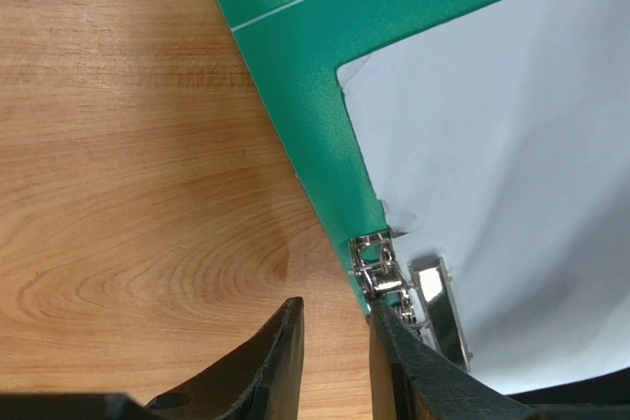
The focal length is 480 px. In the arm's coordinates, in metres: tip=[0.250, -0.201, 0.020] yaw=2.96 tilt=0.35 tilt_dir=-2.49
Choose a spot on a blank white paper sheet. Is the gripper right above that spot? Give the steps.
Blank white paper sheet: pixel (577, 122)
Where the gripper would land: (326, 284)
Gap right in the image ≈ 0.075 m
Gap up in the image ≈ 0.053 m
Image right, in the arm's axes = (cos(yaw), sin(yaw)) = (cos(2.96), sin(2.96)) = (-0.984, 0.181)
Image up, in the arm's axes = (-sin(yaw), cos(yaw)) = (-0.181, -0.984)
Move = gap right * image right + gap up * image up = 0.075 * (-0.984, 0.181) + 0.053 * (-0.181, -0.984) = (-0.083, -0.039) m
Target = tip + move = (0.250, -0.201) + (-0.083, -0.039) = (0.167, -0.240) m
Distance to move = sqrt((-0.083)^2 + (-0.039)^2) = 0.092 m
Lined up (within 0.02 m)? 0.092 >= 0.02, so no
